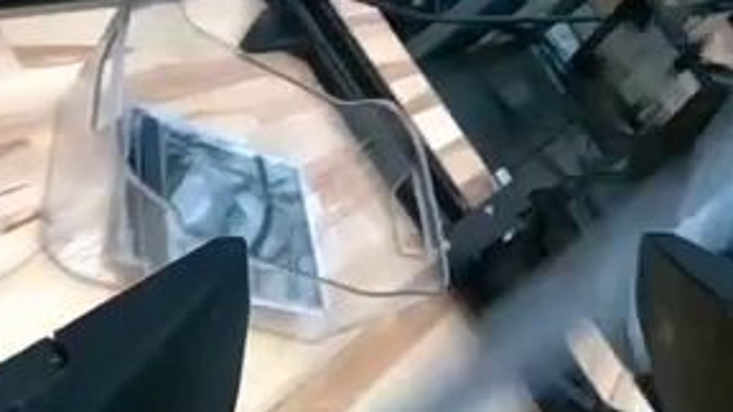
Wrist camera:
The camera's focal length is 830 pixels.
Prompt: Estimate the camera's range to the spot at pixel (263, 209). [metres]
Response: about 0.619 metres

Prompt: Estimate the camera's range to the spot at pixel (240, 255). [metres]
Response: about 0.102 metres

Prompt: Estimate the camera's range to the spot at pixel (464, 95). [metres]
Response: about 2.502 metres

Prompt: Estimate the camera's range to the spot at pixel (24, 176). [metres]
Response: about 0.502 metres

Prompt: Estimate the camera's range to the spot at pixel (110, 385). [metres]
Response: about 0.067 metres

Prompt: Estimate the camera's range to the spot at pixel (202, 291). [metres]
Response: about 0.088 metres

